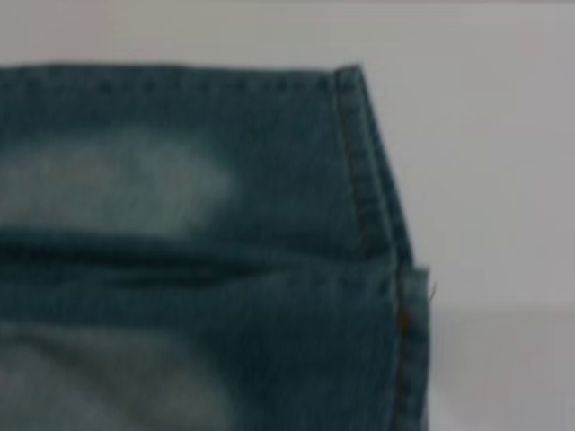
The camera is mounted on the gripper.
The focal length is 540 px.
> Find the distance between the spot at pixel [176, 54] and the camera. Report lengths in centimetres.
Approximately 39.4 cm.
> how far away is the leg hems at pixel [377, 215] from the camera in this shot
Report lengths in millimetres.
It's roughly 305 mm from the lens.
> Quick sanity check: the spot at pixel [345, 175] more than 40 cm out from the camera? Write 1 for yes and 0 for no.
0
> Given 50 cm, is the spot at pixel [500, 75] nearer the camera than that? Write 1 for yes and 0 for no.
1
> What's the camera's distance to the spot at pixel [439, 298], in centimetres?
It's 28.1 cm away.
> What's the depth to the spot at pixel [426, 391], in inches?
9.9 in.
